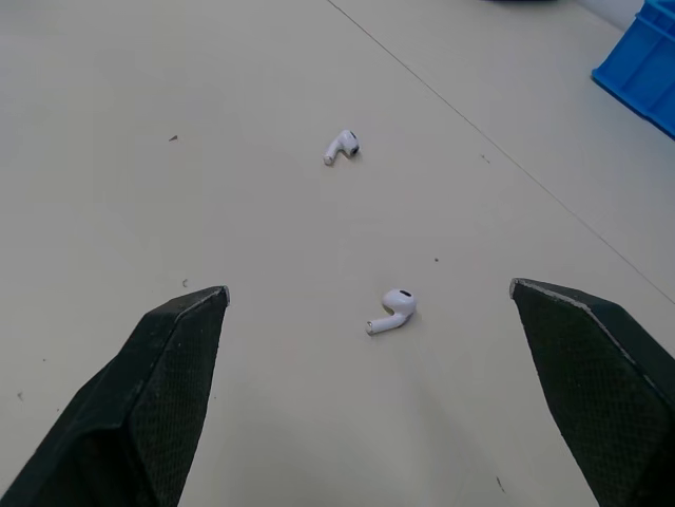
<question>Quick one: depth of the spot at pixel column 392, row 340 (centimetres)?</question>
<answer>20.9</answer>
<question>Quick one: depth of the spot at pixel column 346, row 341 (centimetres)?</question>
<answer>20.3</answer>
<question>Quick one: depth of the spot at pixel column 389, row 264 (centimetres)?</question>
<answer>23.7</answer>
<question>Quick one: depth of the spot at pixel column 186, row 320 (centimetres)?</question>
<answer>7.7</answer>
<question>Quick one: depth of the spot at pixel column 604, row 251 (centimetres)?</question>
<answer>29.5</answer>
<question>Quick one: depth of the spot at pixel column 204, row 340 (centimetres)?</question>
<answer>8.7</answer>
